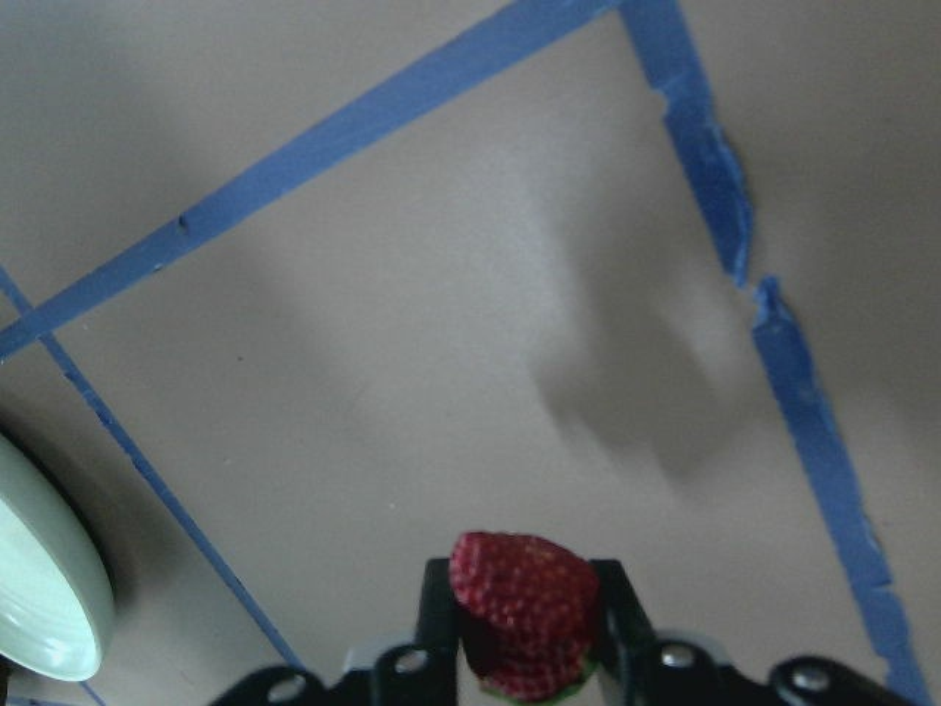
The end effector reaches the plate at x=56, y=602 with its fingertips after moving 23.4 cm left, 9.3 cm down and 18.7 cm forward.
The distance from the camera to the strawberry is 12.9 cm.
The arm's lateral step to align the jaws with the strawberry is 0.2 cm left.
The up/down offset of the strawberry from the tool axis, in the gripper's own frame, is 1.6 cm up.
